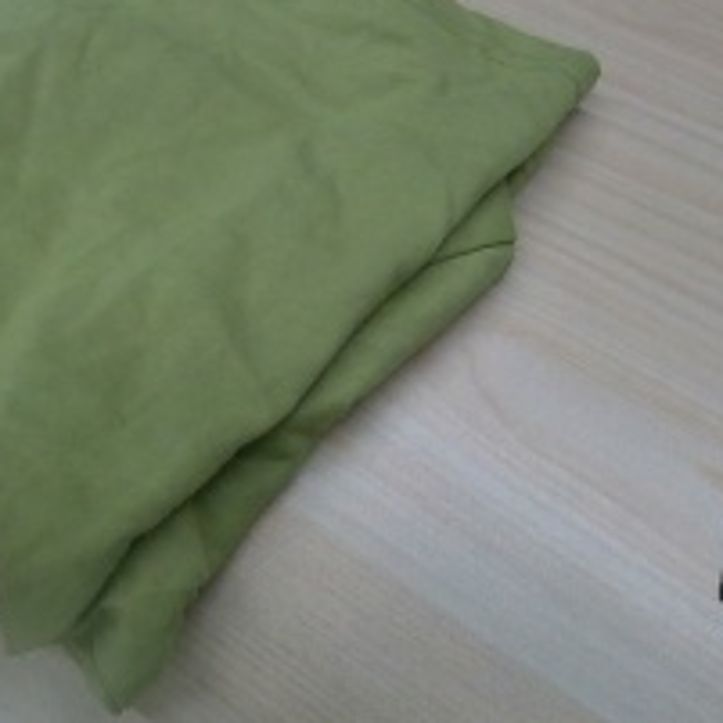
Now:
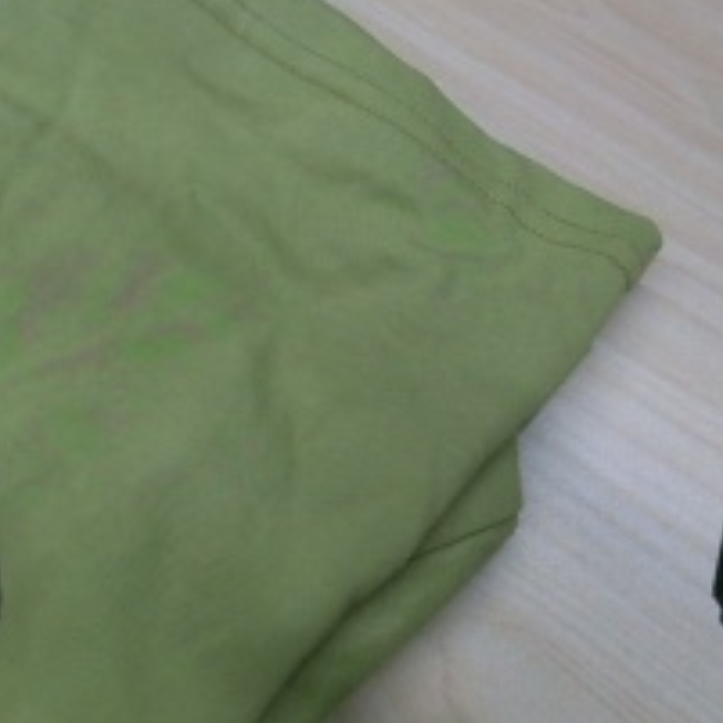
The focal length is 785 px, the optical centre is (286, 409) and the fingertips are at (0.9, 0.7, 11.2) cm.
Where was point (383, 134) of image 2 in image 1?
out of view
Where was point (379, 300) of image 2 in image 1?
[390, 102]
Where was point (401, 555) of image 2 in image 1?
[429, 247]
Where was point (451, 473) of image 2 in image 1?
[462, 196]
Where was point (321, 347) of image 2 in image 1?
[347, 139]
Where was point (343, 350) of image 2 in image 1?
[365, 136]
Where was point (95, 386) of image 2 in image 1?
[172, 168]
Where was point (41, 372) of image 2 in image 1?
[129, 160]
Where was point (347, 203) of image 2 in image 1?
[357, 47]
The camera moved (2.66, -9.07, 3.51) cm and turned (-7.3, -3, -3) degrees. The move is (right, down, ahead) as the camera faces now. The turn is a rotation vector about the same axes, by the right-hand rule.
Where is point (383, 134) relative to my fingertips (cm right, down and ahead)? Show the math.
Match in image 1: out of view, so can't triangulate
Depth by eye ≈ 19.1 cm
Right of the camera = (x - centre x) · depth / focal length = (383 - 286) · 19.1 / 785 = 2.4 cm
Down from the camera = (y - centre y) · depth / focal length = (134 - 409) · 19.1 / 785 = -6.7 cm
Offset = (right, down, depth) - fingertips = (2.4, -6.7, 19.1) - (0.9, 0.7, 11.2) = (1.5, -7.4, 7.9) cm
Would closing now pinch that exact spot? no
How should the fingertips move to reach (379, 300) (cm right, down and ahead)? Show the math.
Match in image 1: (390, 102)
Lens distortion: small
Without the rotation = (390, 102) rotated by (7.3, 3, 3) degrees = (460, -16)
Parallax in y = -16 - 300 = -316 px
Pixels from centre = -16 - 409 = -425 px
Depth = (focal length · move down - pixels from centre · move ahead) / parallax = (785 · (-9.07) - (-425) · 3.51) / (-316) = (-7119.95 - (-1491.75)) / (-316) = -5628.2 / (-316) = 17.8 cm
Right of the camera = (x - centre x) · depth / focal length = (379 - 286) · 17.8 / 785 = 2.1 cm
Down from the camera = (y - centre y) · depth / focal length = (300 - 409) · 17.8 / 785 = -2.5 cm
Offset = (right, down, depth) - fingertips = (2.1, -2.5, 17.8) - (0.9, 0.7, 11.2) = (1.2, -3.2, 6.6) cm
Would closing now pinch that exact spot? no
